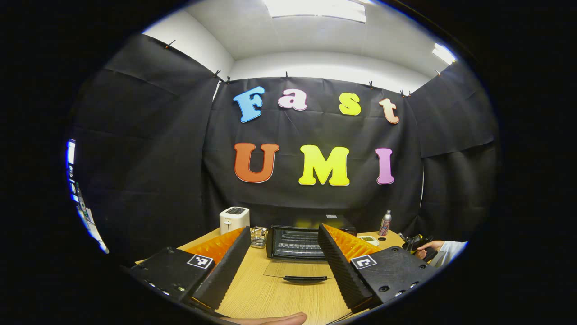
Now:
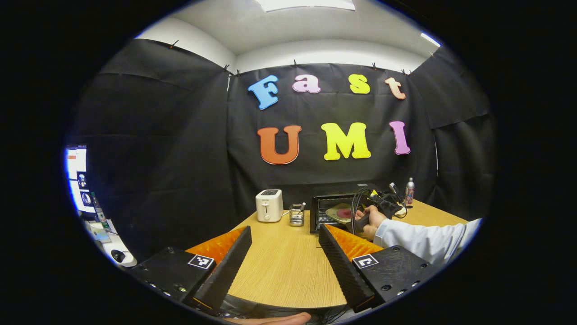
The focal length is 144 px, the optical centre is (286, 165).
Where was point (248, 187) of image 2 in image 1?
[219, 200]
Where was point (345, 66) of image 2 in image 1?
[338, 83]
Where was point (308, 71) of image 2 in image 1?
[298, 85]
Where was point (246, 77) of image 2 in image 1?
[234, 86]
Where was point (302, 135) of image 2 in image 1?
[279, 155]
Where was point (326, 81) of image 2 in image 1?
[315, 98]
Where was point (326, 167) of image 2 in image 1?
[299, 191]
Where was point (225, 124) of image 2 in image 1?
[205, 133]
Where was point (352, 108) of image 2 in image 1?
[337, 130]
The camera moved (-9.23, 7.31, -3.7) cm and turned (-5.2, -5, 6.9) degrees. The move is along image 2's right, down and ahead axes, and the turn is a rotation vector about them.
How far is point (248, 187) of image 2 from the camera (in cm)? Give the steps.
Match in image 1: (219, 200)
Lens distortion: too large to triangulate
Depth by eye ≈ 102.9 cm
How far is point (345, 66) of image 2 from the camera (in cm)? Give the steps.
Match in image 1: (338, 83)
Lens distortion: too large to triangulate
Depth by eye ≈ 92.3 cm
